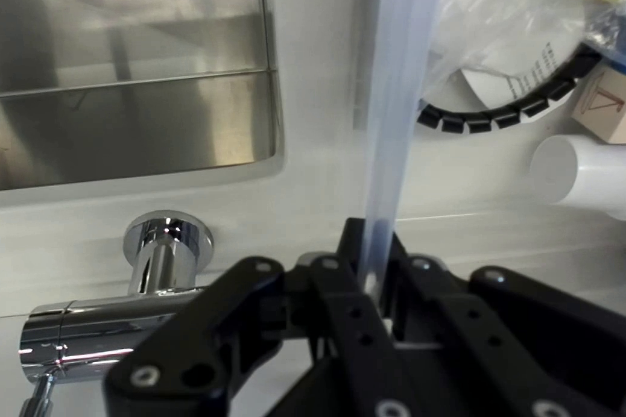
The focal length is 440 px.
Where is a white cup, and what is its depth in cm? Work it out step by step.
Pixel: (588, 175)
Edges: (593, 209), (600, 143)
Size in pixels = √((600 − 593)² + (209 − 143)²) = 66 px
True size ≈ 3.6 cm
Depth = focal length × true size ÷ size in pixels = 440 × 3.6 ÷ 66 = 24.0 cm
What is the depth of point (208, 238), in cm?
27.1
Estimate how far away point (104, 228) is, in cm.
26.3
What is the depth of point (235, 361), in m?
0.101
